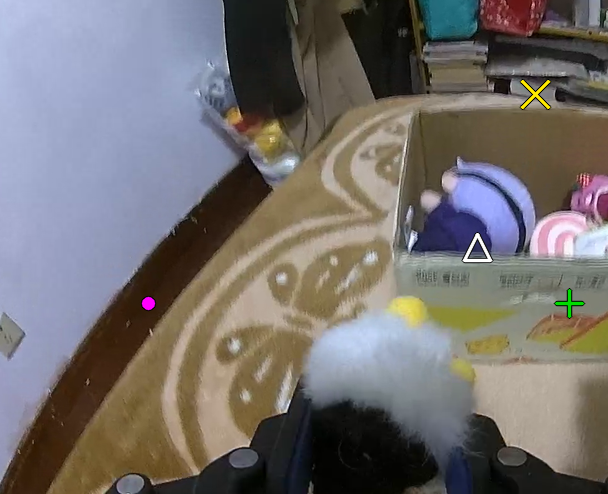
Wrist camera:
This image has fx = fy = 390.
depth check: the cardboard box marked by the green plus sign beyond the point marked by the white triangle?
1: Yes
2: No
2
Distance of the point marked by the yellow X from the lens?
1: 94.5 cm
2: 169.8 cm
1
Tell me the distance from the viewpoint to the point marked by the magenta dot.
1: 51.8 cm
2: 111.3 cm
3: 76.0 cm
2
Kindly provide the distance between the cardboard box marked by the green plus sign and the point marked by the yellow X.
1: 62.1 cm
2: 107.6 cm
2
